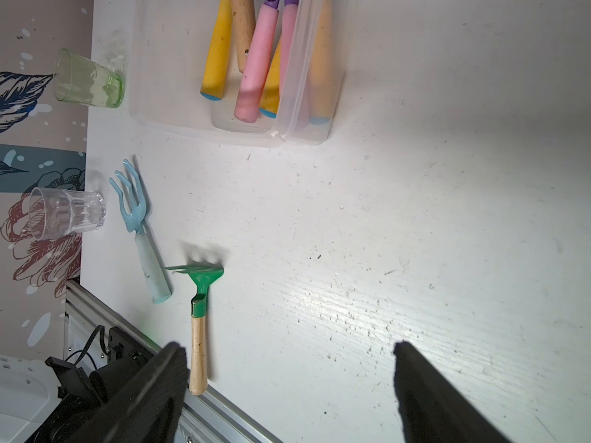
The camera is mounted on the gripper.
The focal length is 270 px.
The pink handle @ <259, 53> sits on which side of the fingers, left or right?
Left.
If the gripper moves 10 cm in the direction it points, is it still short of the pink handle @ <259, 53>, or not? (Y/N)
Y
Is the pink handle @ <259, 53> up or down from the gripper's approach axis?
Up.
